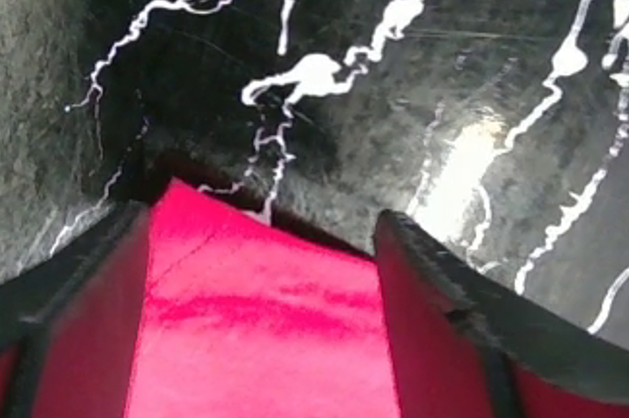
The gap between the jaw tips and the red cloth @ column 260, row 395 is about 0.055 metres.
